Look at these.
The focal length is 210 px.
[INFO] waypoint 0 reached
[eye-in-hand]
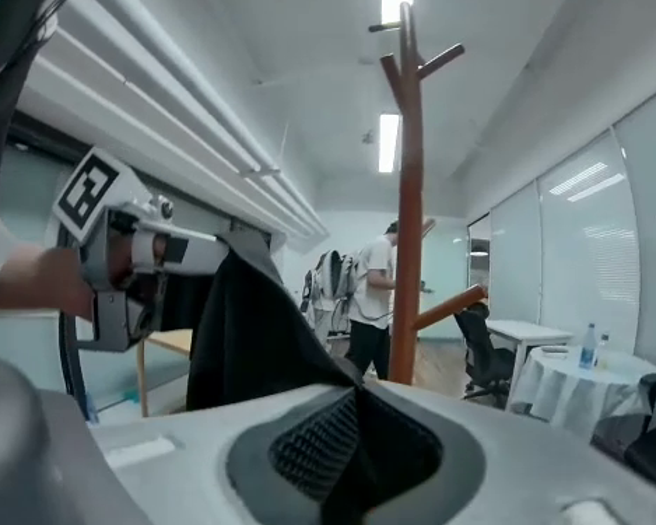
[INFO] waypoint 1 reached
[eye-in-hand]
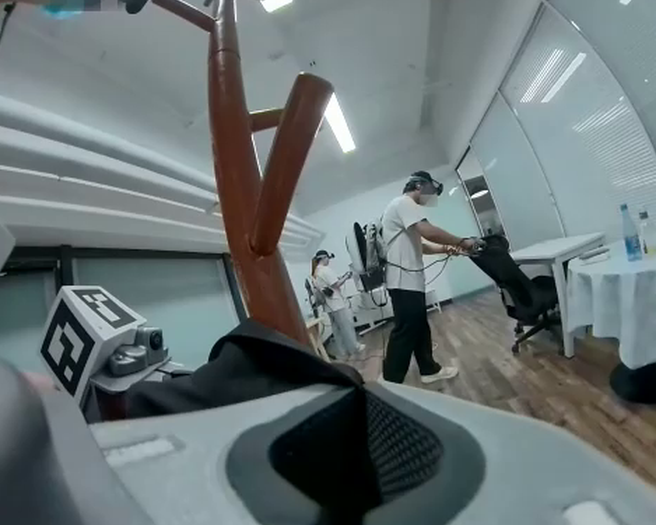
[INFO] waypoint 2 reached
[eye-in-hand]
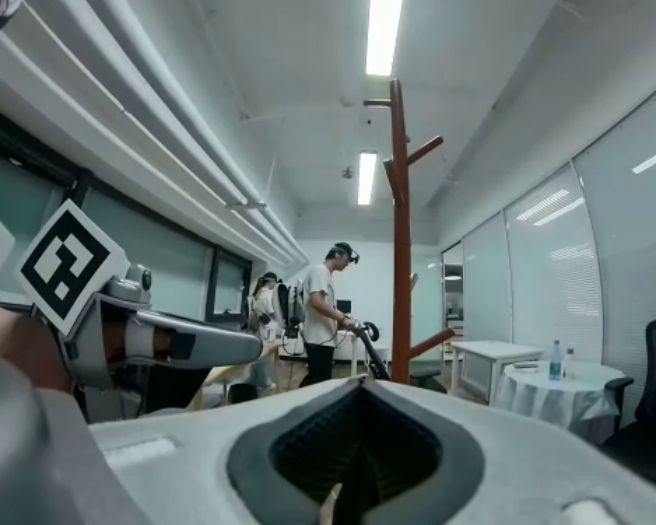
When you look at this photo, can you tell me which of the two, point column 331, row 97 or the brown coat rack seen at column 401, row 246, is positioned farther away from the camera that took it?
Point column 331, row 97.
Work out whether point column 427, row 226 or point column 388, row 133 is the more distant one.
Point column 427, row 226.
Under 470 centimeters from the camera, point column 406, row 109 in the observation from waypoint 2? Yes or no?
Yes.
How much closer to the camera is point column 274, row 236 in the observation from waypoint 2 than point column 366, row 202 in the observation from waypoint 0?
128 centimeters.
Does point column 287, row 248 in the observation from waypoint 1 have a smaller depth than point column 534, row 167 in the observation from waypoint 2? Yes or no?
No.
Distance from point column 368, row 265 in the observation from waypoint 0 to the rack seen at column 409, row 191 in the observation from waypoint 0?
129 centimeters.
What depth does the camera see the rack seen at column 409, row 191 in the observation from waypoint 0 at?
26 centimeters.
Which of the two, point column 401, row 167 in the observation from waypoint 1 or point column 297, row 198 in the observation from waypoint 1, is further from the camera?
Point column 297, row 198 in the observation from waypoint 1.
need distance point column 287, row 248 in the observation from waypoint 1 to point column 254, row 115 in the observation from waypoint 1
358 centimeters.
